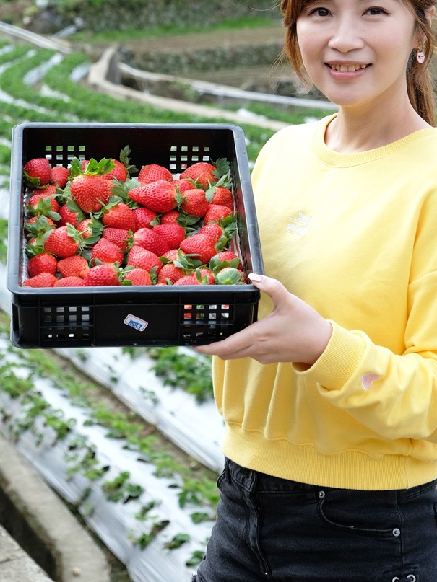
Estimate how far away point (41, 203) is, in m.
2.13
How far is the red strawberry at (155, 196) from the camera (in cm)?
217.6
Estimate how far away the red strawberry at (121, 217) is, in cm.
213.3
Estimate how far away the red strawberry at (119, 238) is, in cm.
209.2
